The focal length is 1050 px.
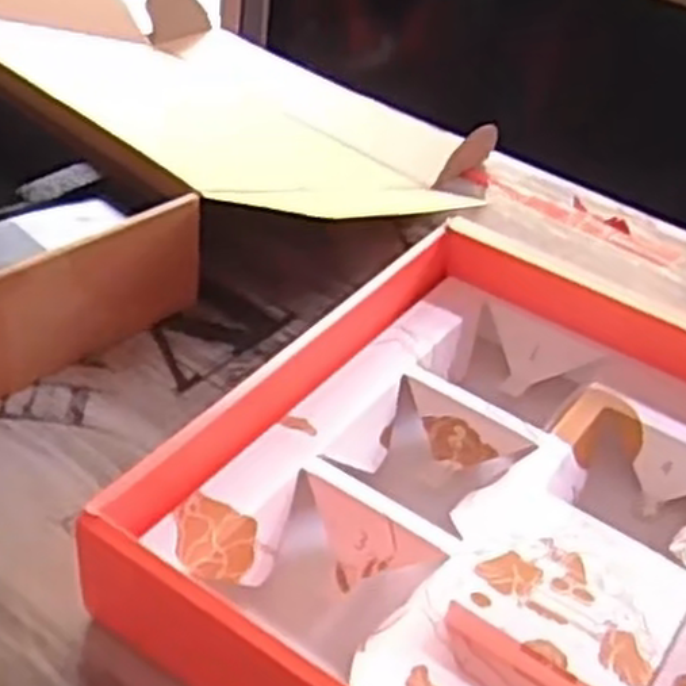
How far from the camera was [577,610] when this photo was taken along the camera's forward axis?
1.517ft

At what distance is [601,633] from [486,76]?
191.7 cm

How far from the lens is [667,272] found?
77.3 cm

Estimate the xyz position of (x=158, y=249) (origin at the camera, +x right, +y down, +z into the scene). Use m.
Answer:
(-0.113, -0.057, 0.637)

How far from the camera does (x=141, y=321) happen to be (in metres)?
0.655

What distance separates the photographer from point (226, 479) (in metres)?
0.517

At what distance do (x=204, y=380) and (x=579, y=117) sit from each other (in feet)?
5.458

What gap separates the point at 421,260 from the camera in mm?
658

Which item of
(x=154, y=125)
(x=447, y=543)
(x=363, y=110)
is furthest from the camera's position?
(x=363, y=110)

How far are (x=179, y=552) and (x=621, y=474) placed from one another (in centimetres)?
25.8

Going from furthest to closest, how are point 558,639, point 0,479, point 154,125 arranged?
point 154,125
point 0,479
point 558,639

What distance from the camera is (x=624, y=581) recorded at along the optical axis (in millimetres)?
476

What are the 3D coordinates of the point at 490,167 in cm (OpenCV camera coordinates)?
(12.7, -15.2, 89.3)

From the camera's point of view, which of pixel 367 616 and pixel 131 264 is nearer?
pixel 367 616

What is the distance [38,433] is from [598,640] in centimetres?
31.9

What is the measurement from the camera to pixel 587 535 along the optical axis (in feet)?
1.620

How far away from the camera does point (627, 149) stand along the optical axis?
207.3 centimetres

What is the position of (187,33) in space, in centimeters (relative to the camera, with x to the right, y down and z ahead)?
(-15.6, -31.1, 103.3)

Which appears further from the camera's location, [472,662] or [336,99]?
[336,99]

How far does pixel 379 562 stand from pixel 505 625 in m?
0.079

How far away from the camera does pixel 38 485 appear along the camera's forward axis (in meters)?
0.557

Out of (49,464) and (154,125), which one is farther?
(154,125)

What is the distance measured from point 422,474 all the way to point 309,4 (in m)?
1.699
